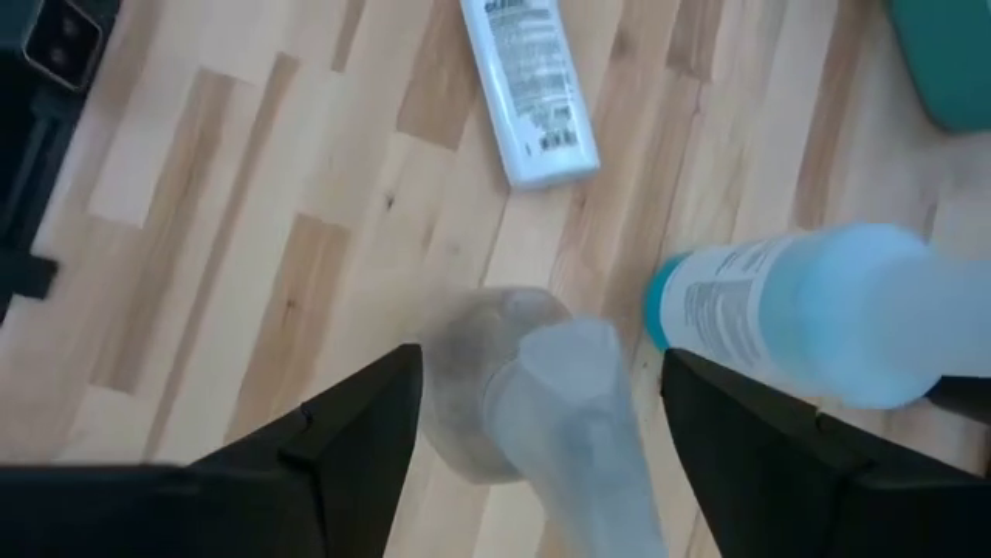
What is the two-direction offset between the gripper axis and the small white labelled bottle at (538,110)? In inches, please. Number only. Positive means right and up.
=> 0.7, 1.8
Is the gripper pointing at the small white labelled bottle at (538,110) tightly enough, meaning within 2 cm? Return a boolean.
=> False
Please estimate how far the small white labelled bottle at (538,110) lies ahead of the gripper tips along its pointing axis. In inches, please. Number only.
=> 9.9
